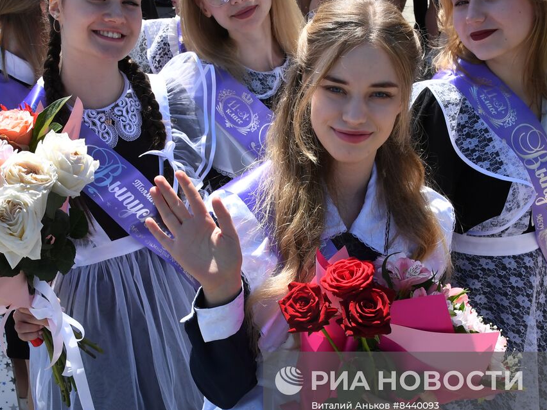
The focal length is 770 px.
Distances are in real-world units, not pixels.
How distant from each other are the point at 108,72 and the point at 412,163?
910 mm

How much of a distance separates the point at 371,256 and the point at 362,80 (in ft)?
1.37

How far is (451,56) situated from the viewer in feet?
7.85

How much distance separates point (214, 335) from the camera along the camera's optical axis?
1.59 m

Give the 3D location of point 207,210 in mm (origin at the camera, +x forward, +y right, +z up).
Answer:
(1660, -144, -11)

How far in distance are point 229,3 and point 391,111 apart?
1.00m

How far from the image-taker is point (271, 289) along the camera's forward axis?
167 cm

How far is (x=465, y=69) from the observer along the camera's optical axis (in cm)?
231

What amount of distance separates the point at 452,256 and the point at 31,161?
1249mm

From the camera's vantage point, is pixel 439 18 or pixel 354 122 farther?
pixel 439 18

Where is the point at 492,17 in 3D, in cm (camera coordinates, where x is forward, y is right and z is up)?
(219, 62, 54)

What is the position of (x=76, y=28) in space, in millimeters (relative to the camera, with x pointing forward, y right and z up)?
(2087, -539, 482)

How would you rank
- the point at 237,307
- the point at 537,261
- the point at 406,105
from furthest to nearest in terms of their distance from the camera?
the point at 537,261 → the point at 406,105 → the point at 237,307

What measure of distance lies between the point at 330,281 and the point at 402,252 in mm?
351

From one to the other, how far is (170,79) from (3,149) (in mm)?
858

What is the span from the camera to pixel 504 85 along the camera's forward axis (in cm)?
230

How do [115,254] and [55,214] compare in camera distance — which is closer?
[55,214]

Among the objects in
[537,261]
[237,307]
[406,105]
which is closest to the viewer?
[237,307]

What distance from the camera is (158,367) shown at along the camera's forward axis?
7.18ft

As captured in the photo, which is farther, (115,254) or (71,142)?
(115,254)

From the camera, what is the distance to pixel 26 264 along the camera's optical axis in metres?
1.82

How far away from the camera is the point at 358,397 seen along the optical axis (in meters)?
1.53

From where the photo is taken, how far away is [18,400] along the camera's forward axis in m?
2.95
